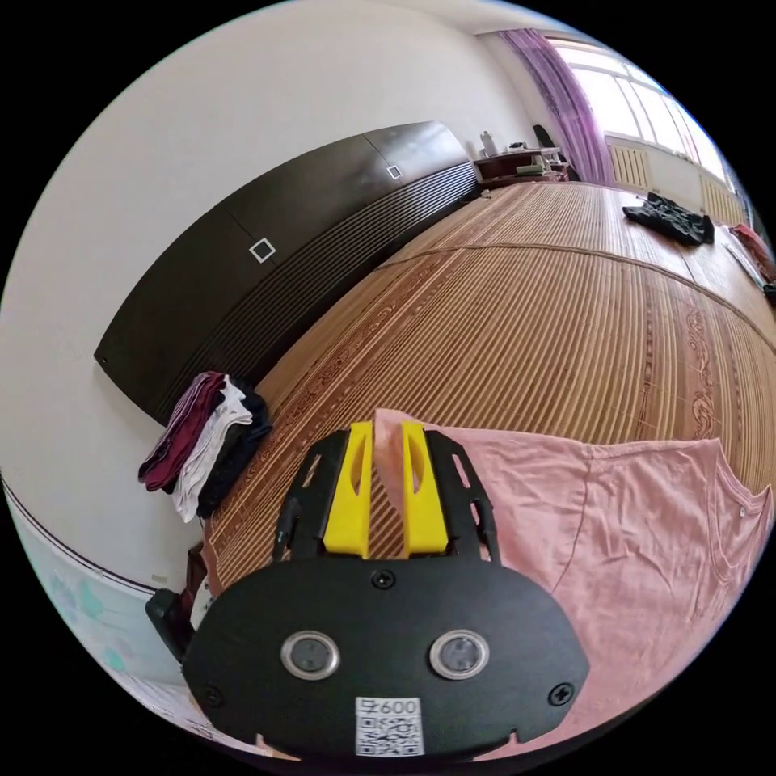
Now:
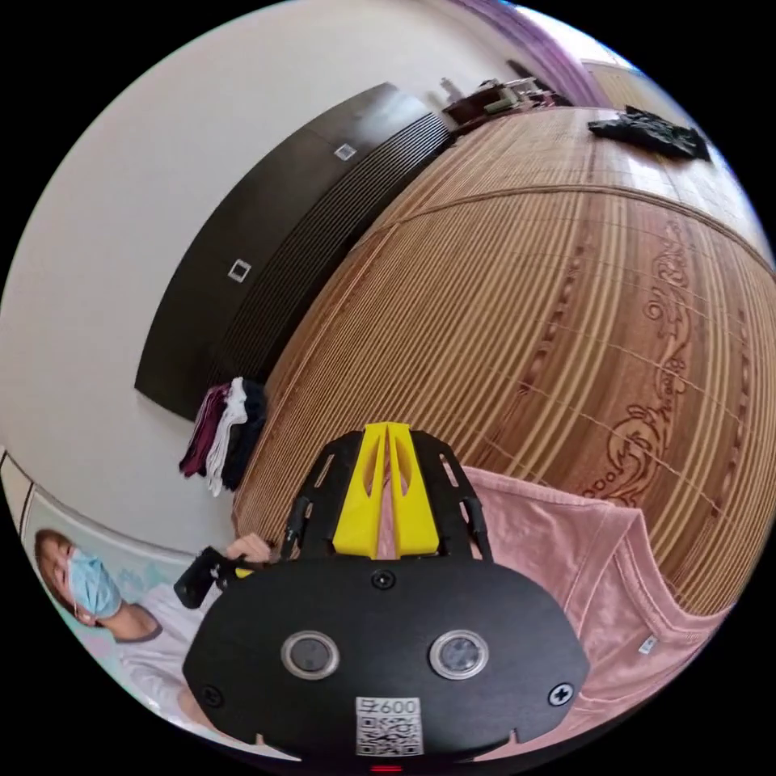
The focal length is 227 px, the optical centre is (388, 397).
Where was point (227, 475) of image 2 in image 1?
[206, 496]
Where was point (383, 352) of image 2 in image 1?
[505, 355]
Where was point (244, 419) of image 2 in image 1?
[248, 421]
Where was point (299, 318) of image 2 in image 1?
[310, 324]
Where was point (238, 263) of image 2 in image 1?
[262, 242]
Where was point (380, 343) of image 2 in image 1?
[496, 346]
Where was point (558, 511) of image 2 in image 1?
[689, 452]
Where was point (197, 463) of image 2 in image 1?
[168, 472]
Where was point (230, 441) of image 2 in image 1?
[223, 448]
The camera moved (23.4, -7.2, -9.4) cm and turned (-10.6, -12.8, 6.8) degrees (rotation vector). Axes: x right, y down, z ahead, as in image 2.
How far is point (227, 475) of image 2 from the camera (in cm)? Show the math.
Same point in image 1: (206, 496)
Lens distortion: too large to triangulate
Depth by eye ≈ 62.9 cm
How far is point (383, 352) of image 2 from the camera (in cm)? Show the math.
Same point in image 1: (505, 355)
Lens distortion: too large to triangulate
Depth by eye ≈ 34.3 cm
